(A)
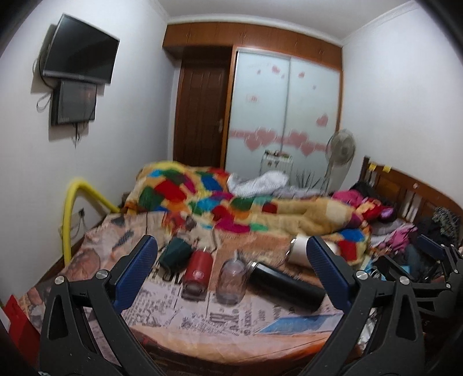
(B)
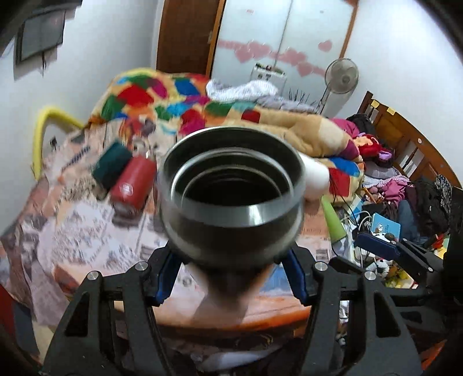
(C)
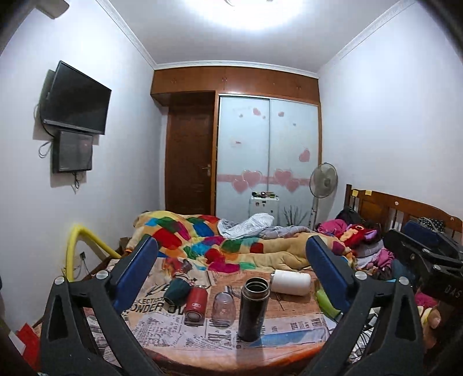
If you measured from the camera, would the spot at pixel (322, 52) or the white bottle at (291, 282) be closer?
white bottle at (291, 282)
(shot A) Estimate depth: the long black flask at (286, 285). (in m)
0.34
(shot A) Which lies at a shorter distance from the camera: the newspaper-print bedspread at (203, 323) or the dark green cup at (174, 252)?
newspaper-print bedspread
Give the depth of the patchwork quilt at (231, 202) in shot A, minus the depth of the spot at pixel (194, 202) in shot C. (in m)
-2.09
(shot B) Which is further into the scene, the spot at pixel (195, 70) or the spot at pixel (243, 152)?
spot at pixel (195, 70)
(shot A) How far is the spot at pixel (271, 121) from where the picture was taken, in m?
2.14
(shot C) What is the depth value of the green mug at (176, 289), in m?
0.48
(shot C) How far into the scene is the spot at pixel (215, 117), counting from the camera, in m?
2.29
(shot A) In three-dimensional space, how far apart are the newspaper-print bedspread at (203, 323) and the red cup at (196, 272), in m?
0.12
